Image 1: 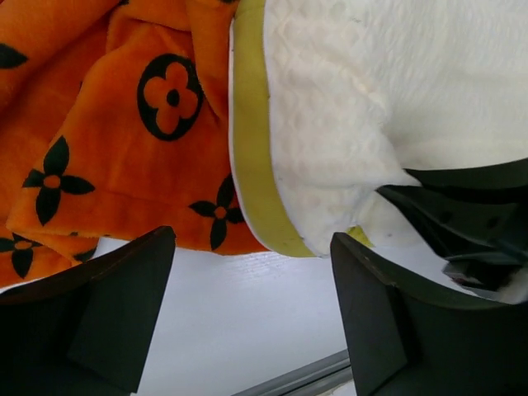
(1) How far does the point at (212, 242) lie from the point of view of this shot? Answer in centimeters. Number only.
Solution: 27.9
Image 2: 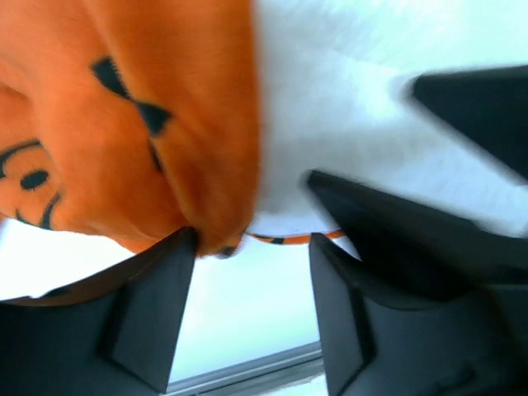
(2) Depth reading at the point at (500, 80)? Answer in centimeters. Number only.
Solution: 12.2
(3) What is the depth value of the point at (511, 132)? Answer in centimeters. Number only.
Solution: 13.1
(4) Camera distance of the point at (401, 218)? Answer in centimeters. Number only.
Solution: 9.3
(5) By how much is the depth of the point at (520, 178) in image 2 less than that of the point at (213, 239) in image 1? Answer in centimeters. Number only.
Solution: 13.8
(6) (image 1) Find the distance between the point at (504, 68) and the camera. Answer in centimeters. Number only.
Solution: 27.5
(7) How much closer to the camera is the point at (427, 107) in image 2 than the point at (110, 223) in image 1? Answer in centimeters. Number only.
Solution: 8.5
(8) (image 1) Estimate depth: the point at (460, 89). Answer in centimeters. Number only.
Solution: 25.9
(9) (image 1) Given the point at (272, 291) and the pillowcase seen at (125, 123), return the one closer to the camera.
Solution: pillowcase seen at (125, 123)
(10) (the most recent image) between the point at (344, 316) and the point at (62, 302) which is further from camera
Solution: point at (344, 316)
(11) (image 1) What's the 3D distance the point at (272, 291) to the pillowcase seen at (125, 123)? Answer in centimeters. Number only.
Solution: 20.9
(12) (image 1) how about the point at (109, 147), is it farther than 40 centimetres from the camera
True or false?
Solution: false
